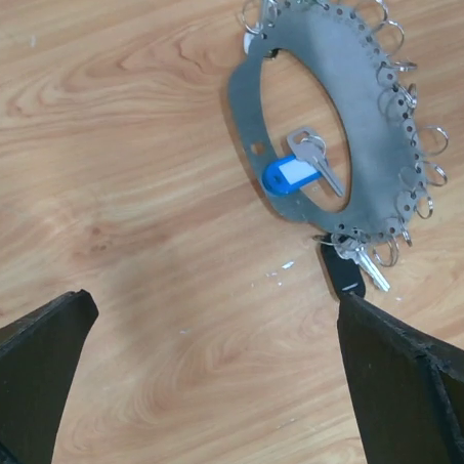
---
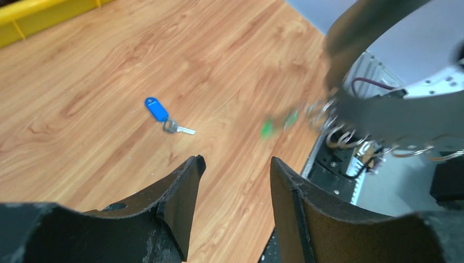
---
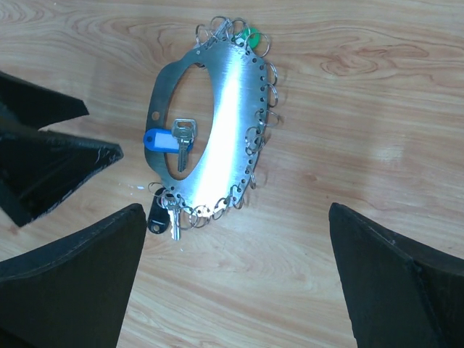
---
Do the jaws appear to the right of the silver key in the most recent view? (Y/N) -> Y
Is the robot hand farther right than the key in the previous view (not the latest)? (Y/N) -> Y
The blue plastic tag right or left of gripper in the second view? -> left
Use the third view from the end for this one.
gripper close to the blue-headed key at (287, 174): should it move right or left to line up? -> right
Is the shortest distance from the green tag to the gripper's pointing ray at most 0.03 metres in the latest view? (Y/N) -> Y
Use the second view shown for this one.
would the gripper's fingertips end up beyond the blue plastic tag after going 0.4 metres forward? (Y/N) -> Y
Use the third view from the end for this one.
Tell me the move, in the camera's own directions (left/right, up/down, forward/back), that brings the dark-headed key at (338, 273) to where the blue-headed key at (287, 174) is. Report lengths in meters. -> left by 0.035 metres, then up by 0.063 metres, then back by 0.007 metres
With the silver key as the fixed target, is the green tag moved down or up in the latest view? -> down
